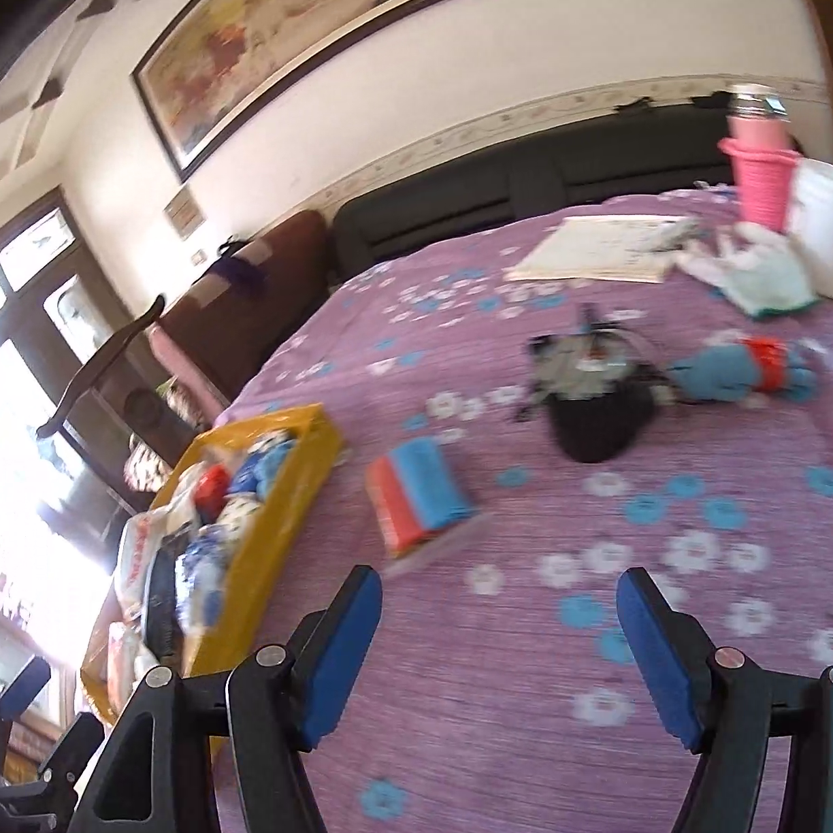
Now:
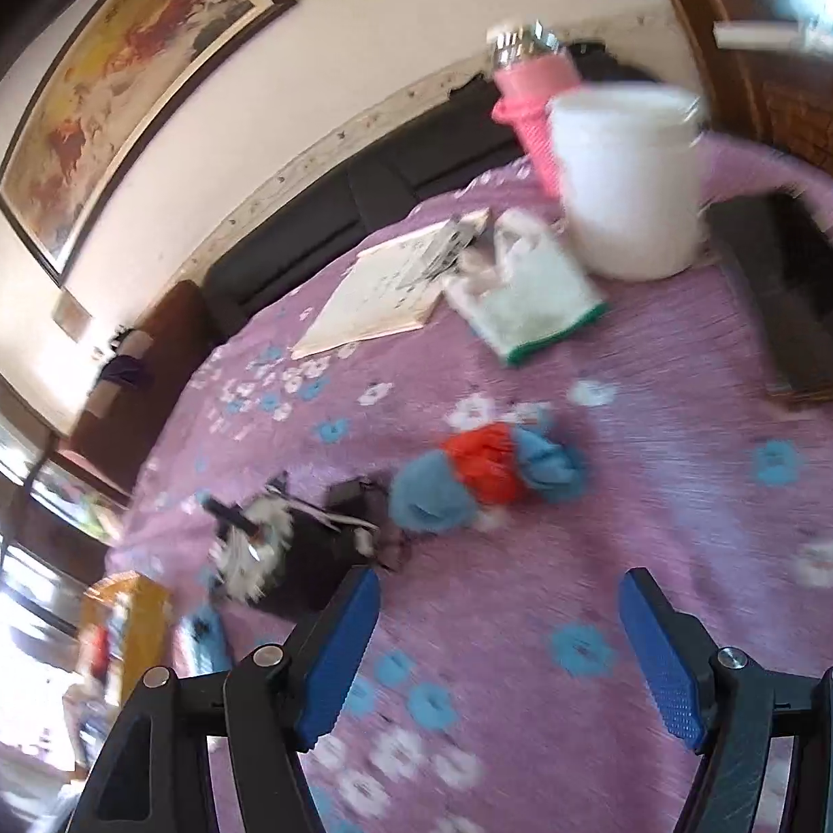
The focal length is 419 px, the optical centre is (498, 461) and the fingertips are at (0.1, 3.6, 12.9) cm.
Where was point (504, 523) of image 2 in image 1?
[764, 404]
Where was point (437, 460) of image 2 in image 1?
[739, 348]
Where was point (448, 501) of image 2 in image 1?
[742, 376]
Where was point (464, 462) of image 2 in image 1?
[760, 352]
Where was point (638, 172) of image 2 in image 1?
out of view
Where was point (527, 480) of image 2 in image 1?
[786, 379]
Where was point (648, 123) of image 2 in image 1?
out of view
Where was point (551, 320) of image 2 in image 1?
[781, 300]
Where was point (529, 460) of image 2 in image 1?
[790, 366]
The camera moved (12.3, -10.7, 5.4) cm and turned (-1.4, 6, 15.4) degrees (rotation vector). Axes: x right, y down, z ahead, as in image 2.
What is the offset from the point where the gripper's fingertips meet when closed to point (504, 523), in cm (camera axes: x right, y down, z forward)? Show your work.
Same point in image 1: (764, 404)
Lens distortion: too large to triangulate
Estimated depth: about 18.1 cm
Right of the camera = (x - centre x) * depth / focal length = (504 - 498) * 18.1 / 419 = 0.3 cm
Down from the camera = (y - centre y) * depth / focal length = (523 - 461) * 18.1 / 419 = 2.7 cm
From the fingertips = (right, down, depth) - fingertips = (0.3, 2.7, 18.1) - (0.1, 3.6, 12.9) = (0.2, -0.9, 5.2) cm
Is that point where the fingertips would close? no
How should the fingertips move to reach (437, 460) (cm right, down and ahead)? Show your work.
Same point in image 1: (739, 348)
Lens distortion: too large to triangulate
Estimated depth: about 17.4 cm
Right of the camera = (x - centre x) * depth / focal length = (437 - 498) * 17.4 / 419 = -2.5 cm
Down from the camera = (y - centre y) * depth / focal length = (460 - 461) * 17.4 / 419 = 0.0 cm
From the fingertips = (right, down, depth) - fingertips = (-2.5, 0.0, 17.4) - (0.1, 3.6, 12.9) = (-2.6, -3.6, 4.5) cm
Is that point where the fingertips would close? no
